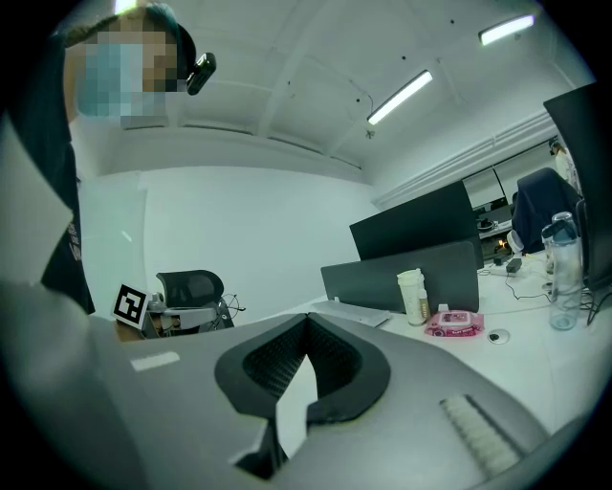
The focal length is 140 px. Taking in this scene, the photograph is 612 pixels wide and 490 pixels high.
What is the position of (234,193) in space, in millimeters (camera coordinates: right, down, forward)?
(-935, -604, 1659)

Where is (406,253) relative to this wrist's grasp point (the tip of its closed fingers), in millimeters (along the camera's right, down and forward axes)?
(372, -10, 371)

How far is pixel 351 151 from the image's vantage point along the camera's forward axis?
10.244 feet

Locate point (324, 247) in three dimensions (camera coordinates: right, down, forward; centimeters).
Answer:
(22.7, 8.3, 205.2)

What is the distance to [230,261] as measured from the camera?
55.84 inches

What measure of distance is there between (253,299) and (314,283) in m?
0.757

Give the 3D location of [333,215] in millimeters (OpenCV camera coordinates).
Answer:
(404, -426, 2344)

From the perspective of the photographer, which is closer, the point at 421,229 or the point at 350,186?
the point at 421,229

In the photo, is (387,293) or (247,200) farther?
(247,200)

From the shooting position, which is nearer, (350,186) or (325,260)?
(325,260)

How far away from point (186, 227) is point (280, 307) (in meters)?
1.361

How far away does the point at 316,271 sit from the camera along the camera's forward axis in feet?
6.152

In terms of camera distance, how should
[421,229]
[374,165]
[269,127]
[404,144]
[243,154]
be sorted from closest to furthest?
[421,229]
[243,154]
[269,127]
[404,144]
[374,165]

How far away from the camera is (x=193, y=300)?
0.496m

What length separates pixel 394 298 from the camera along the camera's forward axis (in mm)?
529

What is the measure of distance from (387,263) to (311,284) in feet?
4.418

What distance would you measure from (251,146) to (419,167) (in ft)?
10.470

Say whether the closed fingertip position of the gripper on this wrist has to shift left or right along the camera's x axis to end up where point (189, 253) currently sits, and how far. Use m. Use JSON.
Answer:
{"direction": "left", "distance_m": 1.213}

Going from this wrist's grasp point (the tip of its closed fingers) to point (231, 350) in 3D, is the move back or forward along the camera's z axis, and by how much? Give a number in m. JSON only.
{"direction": "back", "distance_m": 0.053}

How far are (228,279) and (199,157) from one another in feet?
5.729

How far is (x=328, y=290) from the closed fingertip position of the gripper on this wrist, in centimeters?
85.4

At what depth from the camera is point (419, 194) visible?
8.274 feet

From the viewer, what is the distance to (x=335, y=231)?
2.254 metres

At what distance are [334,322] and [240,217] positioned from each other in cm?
176.1

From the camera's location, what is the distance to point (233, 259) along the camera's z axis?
4.723 ft

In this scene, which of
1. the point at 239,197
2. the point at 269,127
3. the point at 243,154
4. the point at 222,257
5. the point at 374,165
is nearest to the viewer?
the point at 222,257

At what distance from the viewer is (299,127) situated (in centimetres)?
238.4
